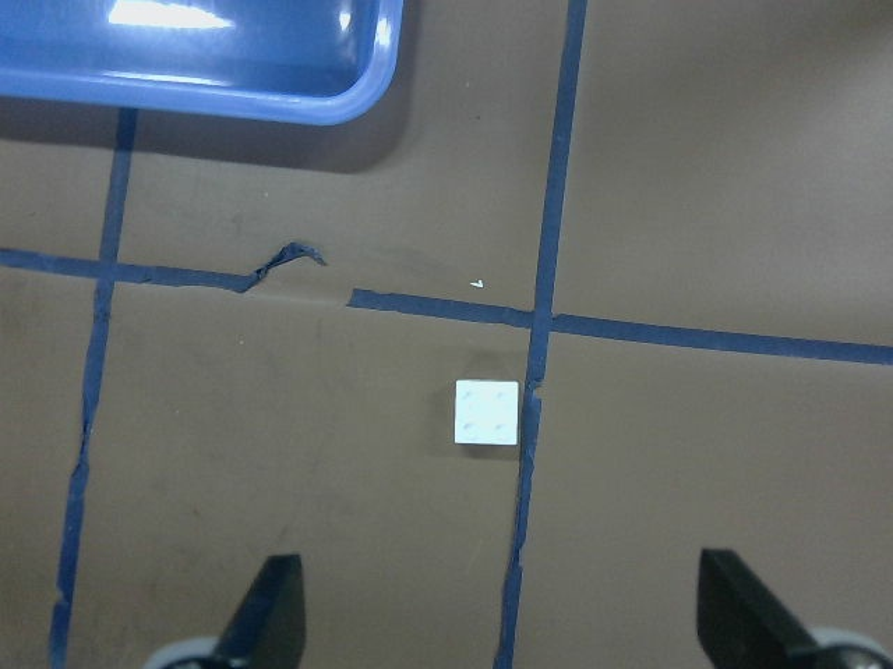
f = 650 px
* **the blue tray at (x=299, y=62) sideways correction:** 9.6 centimetres to the left
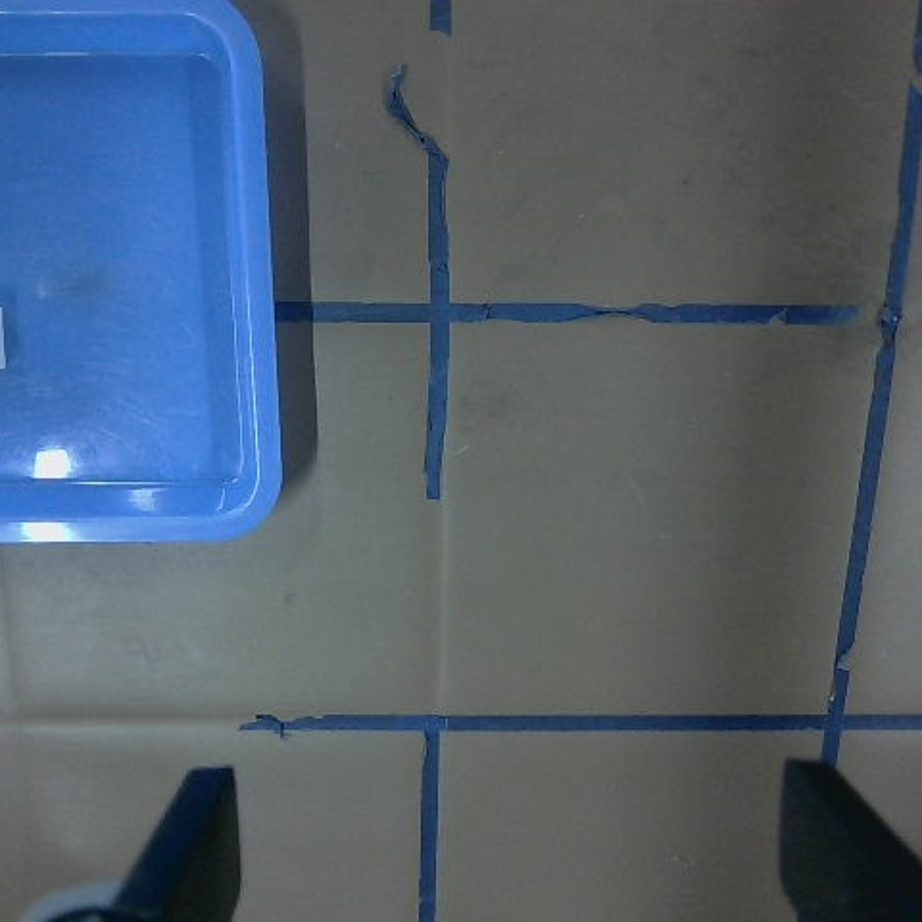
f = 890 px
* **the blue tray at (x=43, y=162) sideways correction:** 21.0 centimetres to the left
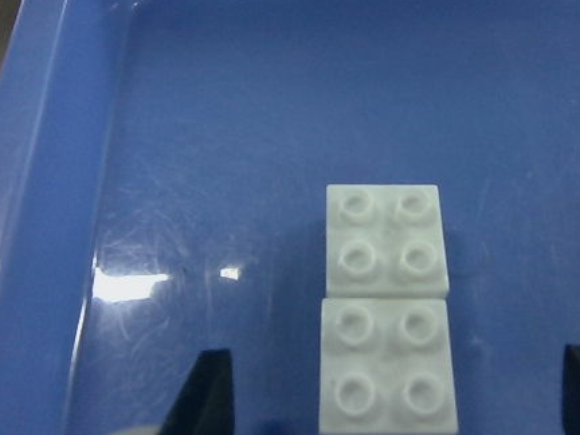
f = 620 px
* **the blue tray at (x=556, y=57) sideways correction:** 6.5 centimetres to the right
